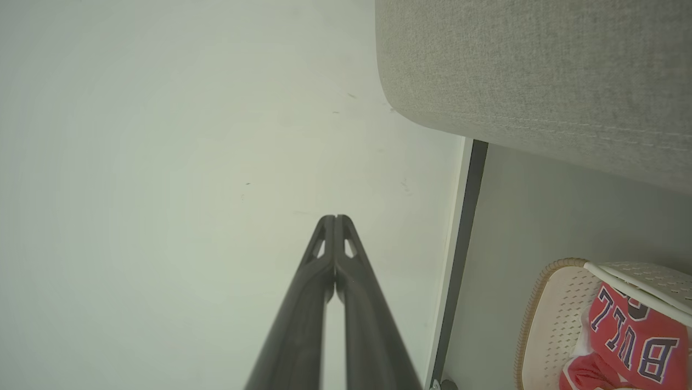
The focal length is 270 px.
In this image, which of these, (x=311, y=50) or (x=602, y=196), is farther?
(x=311, y=50)

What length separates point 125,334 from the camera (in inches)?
28.06

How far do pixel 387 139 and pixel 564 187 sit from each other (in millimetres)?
357

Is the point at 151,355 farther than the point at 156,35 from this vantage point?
Yes

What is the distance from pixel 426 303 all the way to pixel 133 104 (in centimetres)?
91.0

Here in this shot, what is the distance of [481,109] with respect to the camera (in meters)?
0.215

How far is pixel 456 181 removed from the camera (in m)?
0.679

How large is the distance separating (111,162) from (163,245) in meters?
0.217

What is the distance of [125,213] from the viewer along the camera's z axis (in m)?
0.599

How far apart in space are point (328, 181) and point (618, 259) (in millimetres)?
550

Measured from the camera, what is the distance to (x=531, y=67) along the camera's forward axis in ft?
0.498

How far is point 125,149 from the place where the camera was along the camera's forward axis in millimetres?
555

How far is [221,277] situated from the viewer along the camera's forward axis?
0.700 m

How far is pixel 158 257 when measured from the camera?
0.649 metres

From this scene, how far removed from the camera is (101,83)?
1.669 feet

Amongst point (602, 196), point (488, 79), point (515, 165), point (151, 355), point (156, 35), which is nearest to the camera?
point (488, 79)

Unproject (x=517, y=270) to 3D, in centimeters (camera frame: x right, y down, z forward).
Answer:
(39.4, 17.3, 58.8)

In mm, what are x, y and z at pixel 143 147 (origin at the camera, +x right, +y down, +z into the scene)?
(-427, -101, 560)

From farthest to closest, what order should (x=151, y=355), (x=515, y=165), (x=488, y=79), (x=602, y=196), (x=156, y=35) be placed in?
(x=151, y=355)
(x=515, y=165)
(x=156, y=35)
(x=602, y=196)
(x=488, y=79)

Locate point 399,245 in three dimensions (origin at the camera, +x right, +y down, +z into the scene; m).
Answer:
(0.151, 0.142, 0.735)

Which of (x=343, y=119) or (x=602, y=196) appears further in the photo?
(x=343, y=119)

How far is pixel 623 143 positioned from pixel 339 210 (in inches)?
22.60

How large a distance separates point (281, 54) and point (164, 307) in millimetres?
716
